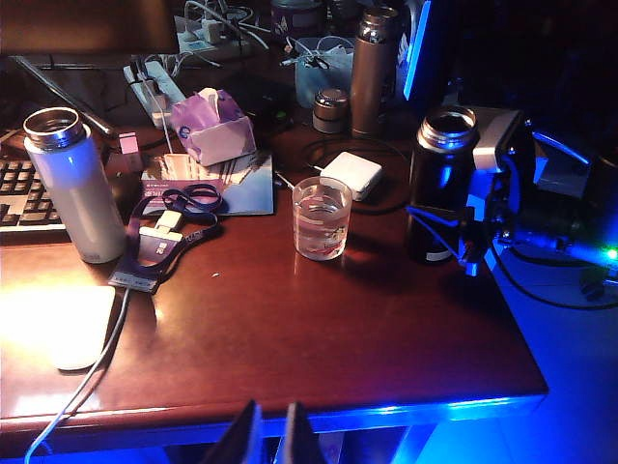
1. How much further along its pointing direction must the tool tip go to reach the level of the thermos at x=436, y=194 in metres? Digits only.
0.363
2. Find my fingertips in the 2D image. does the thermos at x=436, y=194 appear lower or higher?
higher
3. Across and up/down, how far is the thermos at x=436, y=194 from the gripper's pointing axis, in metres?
right 0.133, down 0.110
